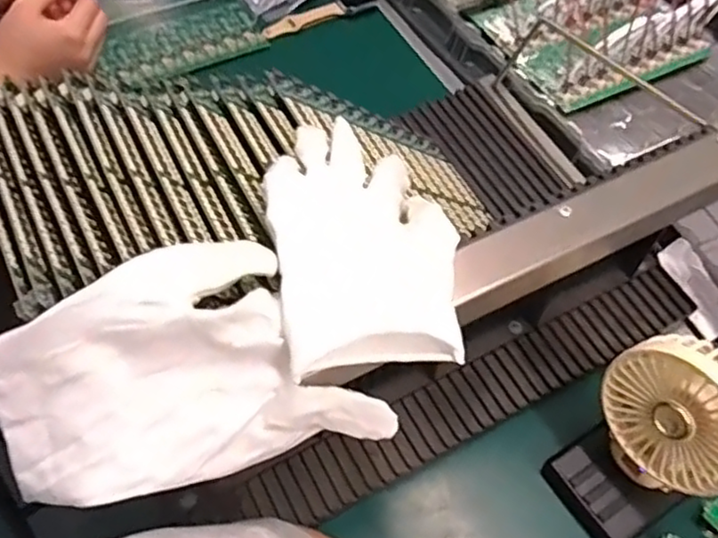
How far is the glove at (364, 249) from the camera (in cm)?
34.7
